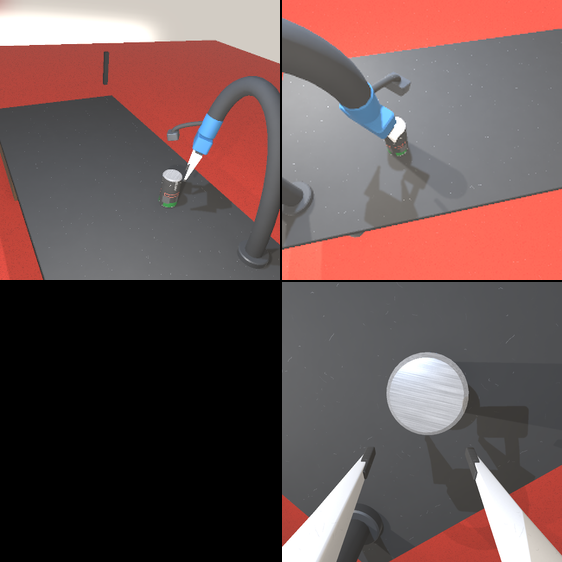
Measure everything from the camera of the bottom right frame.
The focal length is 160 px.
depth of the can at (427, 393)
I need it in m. I'd estimate 0.126 m.
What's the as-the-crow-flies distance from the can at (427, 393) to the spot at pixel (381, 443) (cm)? Around 18.4 cm, point to point.
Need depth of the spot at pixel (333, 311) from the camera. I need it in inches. 9.1 in or so.
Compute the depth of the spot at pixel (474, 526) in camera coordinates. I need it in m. Approximately 1.065 m.
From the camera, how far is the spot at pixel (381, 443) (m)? Estimated at 0.283 m.
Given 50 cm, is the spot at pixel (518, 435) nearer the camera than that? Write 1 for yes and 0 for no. 1
